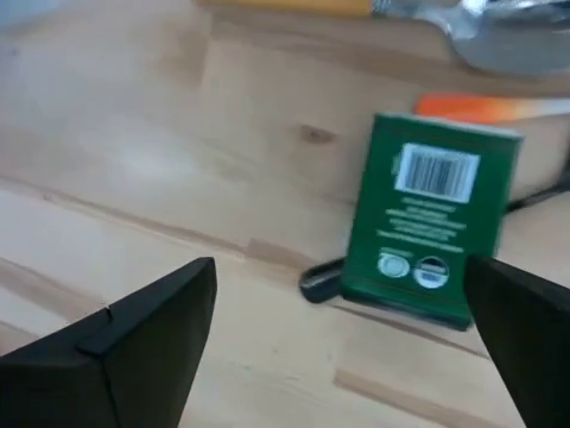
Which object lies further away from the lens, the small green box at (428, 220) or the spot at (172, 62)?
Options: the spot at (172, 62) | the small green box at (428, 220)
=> the spot at (172, 62)
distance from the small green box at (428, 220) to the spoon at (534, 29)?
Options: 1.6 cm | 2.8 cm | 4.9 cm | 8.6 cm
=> 8.6 cm
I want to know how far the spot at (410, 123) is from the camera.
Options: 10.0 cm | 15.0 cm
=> 15.0 cm
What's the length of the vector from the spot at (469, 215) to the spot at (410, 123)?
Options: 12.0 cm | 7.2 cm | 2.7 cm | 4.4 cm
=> 4.4 cm
